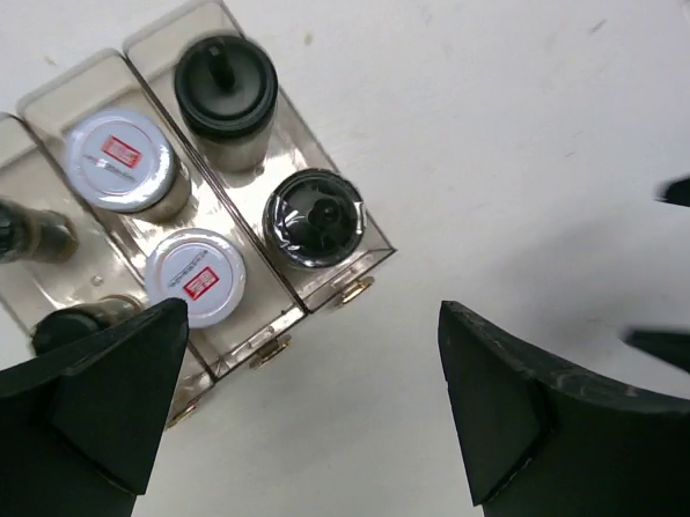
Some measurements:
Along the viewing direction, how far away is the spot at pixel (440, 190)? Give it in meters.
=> 0.409m
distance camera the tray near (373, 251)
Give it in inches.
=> 15.6in
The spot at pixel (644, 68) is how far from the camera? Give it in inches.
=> 17.8in
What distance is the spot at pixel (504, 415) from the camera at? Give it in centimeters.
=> 9.4cm
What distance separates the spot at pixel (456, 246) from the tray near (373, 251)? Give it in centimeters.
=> 7.8cm
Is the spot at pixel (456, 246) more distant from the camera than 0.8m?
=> Nope
